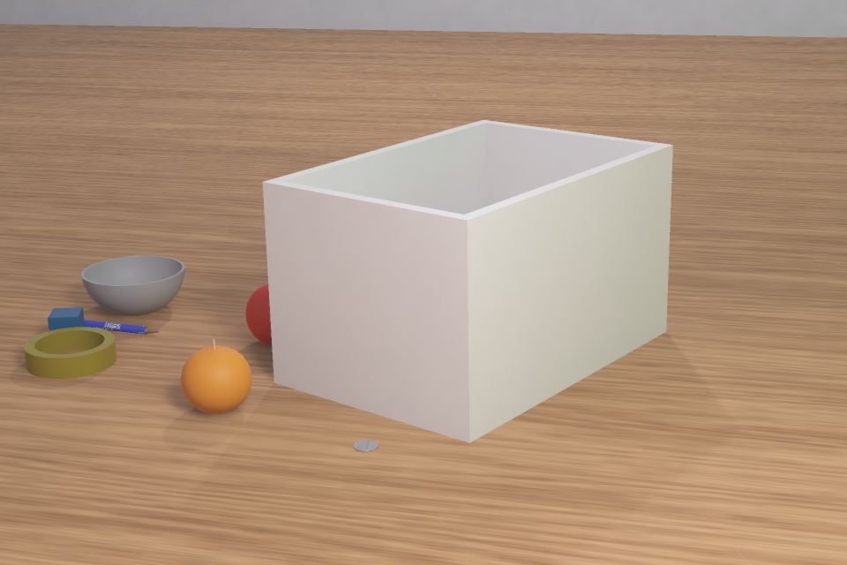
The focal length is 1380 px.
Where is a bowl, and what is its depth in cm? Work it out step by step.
Location: (134, 274)
Edge pixels: (84, 285), (181, 285)
Apparent span = 181 - 84 = 97 px
Physical span ≈ 11.5 cm
Distance from the camera = focal length × physical span / apparent span = 1380 × 11.5 / 97 = 163.6 cm
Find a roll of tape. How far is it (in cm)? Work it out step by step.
Location: (72, 363)
Edge pixels: (25, 357), (115, 348)
Apparent span = √((115 - 25)² + (357 - 348)²) = 90 px
Physical span ≈ 9.6 cm
Distance from the camera = focal length × physical span / apparent span = 1380 × 9.6 / 90 = 147.2 cm
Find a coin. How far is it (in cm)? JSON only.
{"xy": [365, 446], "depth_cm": 131.4}
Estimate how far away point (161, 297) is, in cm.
167.1
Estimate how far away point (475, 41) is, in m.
3.87
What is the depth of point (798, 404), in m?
1.39
